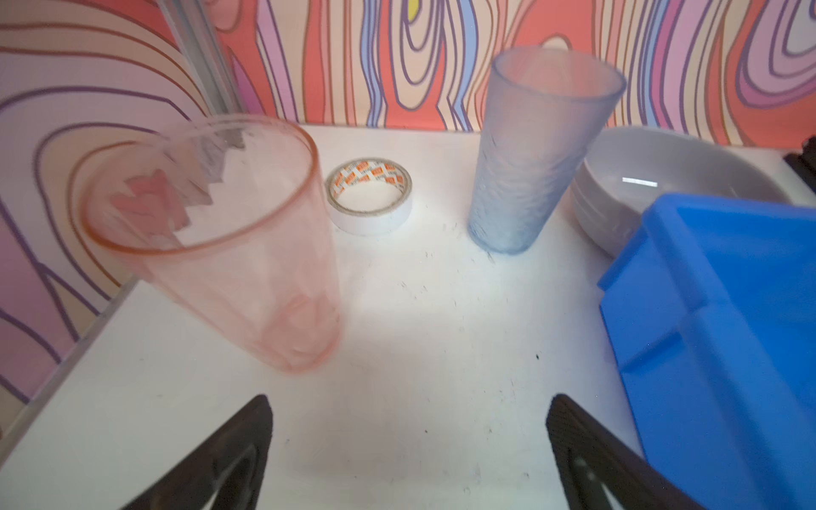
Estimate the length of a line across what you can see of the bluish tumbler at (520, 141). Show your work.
Actual size ≈ 7.3 cm
Endpoints: (483, 119), (574, 173)
Apparent size = √((574 − 483)² + (173 − 119)²) = 106 px
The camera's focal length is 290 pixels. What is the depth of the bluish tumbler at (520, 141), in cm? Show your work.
Distance from the camera = focal length × actual size ÷ apparent size = 290 × 7.3 ÷ 106 = 20.0 cm
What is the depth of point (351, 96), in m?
0.421
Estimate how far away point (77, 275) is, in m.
0.259
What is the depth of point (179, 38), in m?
0.349
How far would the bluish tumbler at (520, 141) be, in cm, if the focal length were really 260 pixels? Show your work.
Distance from the camera = focal length × actual size ÷ apparent size = 260 × 7.3 ÷ 106 = 17.9 cm
